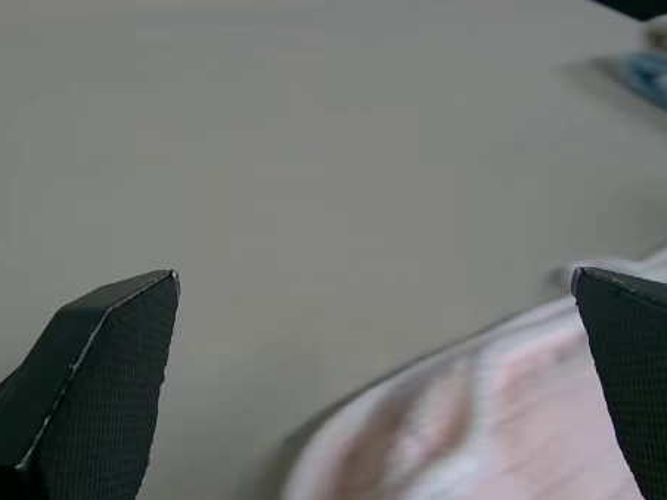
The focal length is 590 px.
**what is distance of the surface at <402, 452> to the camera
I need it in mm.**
190 millimeters

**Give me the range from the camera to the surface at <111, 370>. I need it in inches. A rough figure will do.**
3 inches

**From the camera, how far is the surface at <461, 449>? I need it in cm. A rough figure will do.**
20 centimeters

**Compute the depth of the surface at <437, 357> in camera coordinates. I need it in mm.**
227 millimeters

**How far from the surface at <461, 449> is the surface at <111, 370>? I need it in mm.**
149 millimeters

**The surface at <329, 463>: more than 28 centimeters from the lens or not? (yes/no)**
no

